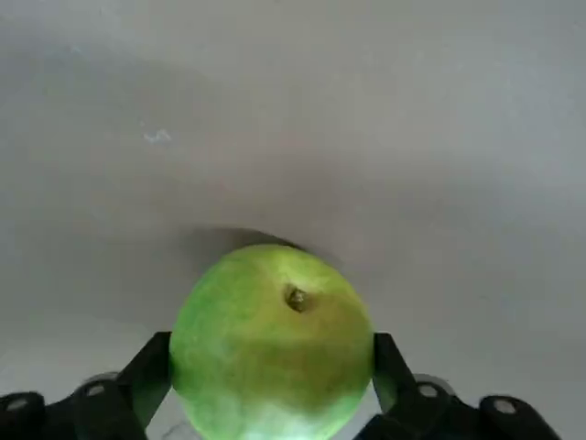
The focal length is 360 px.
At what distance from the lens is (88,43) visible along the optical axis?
0.138 metres

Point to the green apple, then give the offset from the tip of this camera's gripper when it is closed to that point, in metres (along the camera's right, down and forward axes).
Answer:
(272,335), offset (0.001, -0.014, -0.039)

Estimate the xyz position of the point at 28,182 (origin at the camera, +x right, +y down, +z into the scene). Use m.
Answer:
(-0.117, -0.019, 0.155)

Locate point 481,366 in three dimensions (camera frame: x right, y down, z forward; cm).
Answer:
(10.9, 8.2, 20.5)

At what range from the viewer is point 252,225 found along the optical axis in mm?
168

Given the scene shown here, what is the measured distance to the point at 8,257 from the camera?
0.548 feet

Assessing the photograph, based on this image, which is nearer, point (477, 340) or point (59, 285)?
point (59, 285)

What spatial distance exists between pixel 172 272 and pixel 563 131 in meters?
0.194

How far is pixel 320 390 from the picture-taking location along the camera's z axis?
0.116 m

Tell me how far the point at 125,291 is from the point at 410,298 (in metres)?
0.146

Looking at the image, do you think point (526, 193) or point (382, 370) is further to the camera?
point (526, 193)

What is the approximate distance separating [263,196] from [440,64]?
9.4 centimetres

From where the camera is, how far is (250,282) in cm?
12.8

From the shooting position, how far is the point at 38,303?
0.177 metres

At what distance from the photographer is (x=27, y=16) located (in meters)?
0.134

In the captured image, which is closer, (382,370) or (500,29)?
(382,370)

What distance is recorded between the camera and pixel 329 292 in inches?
5.31

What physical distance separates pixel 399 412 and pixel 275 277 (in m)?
0.062
